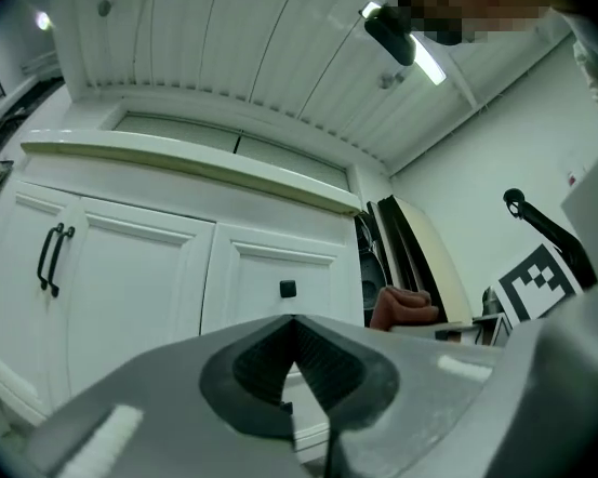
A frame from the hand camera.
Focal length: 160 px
[request] Distance of the spot at pixel (x=403, y=307) from the lens (feet)?
[reply] 0.5 feet
[request] The point at (x=397, y=297) or the point at (x=269, y=115): which one is farther away from the camera?
[reply] the point at (x=269, y=115)
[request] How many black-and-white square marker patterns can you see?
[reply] I can see one black-and-white marker pattern.
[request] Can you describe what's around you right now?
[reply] I'm looking up at a white cabinet with panelled doors and dark handles, under a white ceiling with a bright strip light. To the right, some flat panels lean upright near a reddish-brown object, and there is a black-and-white marker by a dark arm-like object. My gripper's jaws fill the lower part of the view.
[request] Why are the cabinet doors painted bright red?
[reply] They aren't red; they're white.
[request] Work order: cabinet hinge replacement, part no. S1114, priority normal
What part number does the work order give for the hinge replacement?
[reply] The part number on the work order is S1114.
[request] How much distance separates the camera from the point at (x=254, y=141) (feet)?
[reply] 6.6 feet
